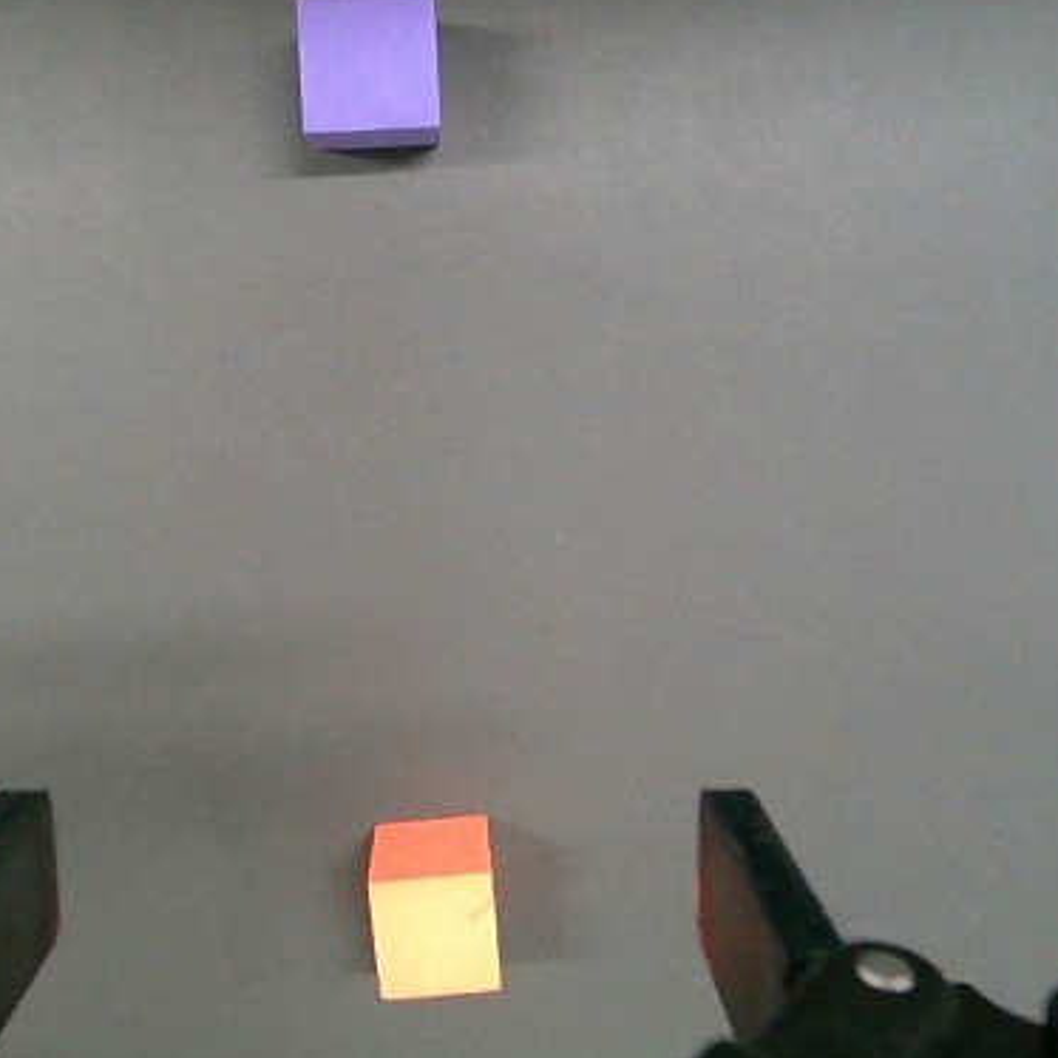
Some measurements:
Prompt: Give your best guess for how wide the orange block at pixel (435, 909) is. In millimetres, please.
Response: I'd put it at 63 millimetres.

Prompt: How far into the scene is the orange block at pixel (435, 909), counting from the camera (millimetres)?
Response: Roughly 540 millimetres.

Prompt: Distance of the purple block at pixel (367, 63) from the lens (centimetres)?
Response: Depth: 49.0 centimetres.

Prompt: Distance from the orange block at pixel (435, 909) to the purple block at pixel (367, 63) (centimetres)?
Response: Estimated: 40.4 centimetres.

